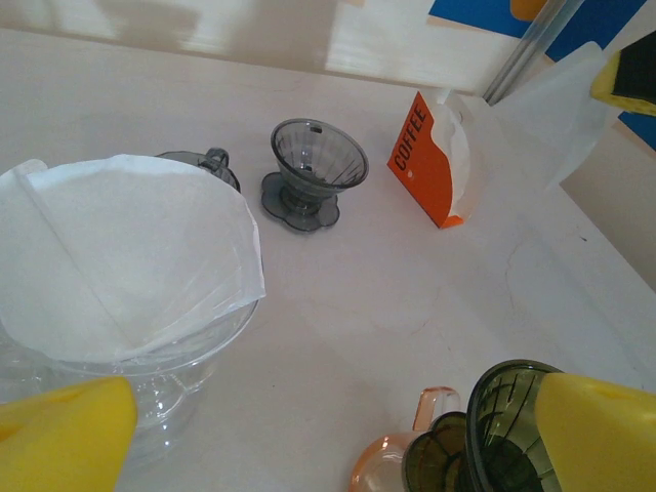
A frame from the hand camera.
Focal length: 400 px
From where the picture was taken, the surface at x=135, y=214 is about 193 mm away.
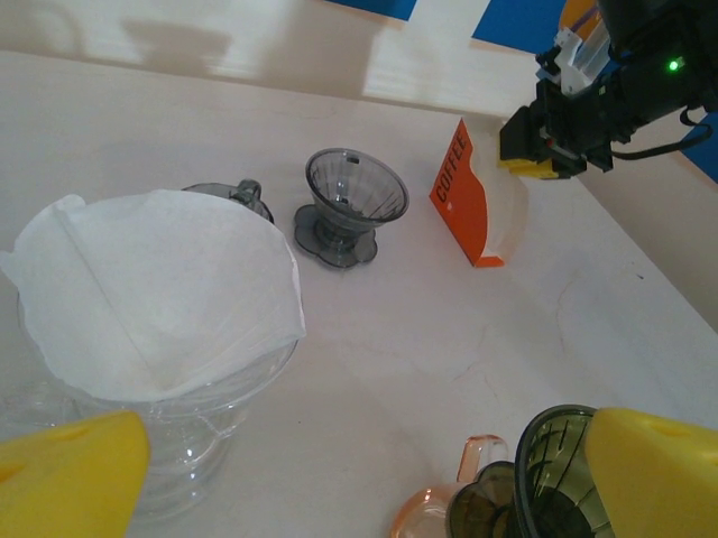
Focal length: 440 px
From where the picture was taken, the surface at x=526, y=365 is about 463 mm away.
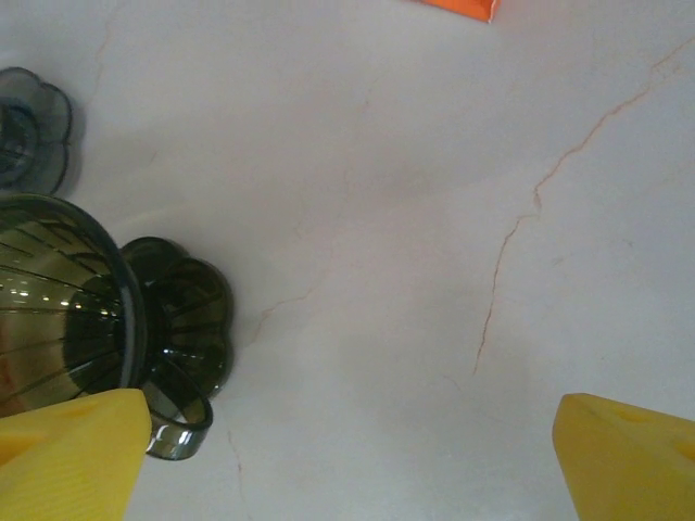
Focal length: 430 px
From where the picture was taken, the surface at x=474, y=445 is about 186 mm away.
